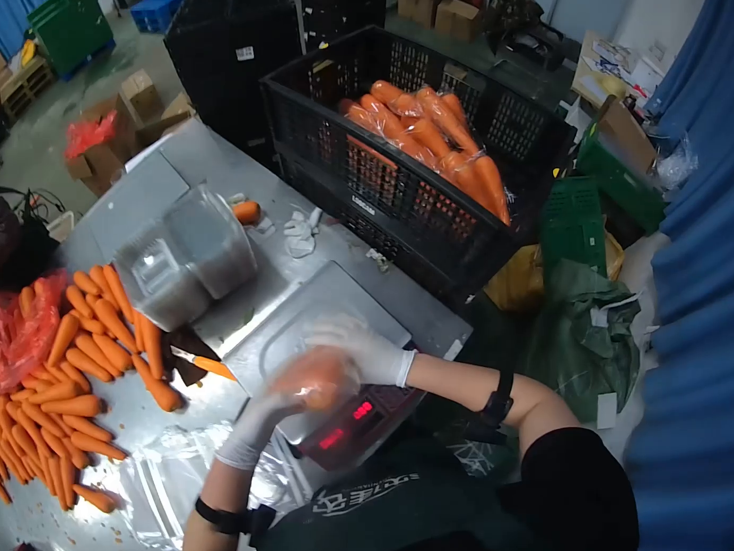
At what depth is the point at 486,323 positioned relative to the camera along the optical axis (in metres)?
1.610

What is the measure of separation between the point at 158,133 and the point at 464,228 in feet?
6.180

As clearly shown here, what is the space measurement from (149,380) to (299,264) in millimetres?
454

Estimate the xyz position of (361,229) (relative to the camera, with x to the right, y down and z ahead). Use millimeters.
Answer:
(-13, -109, 774)

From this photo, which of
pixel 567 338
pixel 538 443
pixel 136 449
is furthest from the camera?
pixel 567 338

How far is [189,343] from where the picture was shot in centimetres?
64.9

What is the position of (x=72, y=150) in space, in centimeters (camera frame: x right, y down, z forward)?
(-165.9, -70.2, 117.7)

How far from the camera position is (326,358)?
43.8 cm

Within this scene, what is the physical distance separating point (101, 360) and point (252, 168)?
2.203 feet

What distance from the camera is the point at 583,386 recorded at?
91.4cm

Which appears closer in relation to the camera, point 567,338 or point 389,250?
point 389,250

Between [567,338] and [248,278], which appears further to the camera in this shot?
[567,338]

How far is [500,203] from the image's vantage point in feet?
2.206

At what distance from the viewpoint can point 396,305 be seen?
719mm

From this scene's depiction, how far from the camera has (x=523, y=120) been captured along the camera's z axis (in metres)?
0.646

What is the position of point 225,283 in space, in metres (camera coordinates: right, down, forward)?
(-0.298, 0.019, 0.645)

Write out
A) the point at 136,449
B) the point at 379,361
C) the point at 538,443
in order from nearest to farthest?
the point at 538,443 → the point at 379,361 → the point at 136,449

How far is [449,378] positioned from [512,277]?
1259mm

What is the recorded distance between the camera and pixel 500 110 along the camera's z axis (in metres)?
0.669

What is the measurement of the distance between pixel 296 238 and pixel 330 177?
6.63 inches

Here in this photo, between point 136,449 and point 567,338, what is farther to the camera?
point 567,338

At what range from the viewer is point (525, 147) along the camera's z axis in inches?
27.65

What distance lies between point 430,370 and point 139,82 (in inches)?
115.51
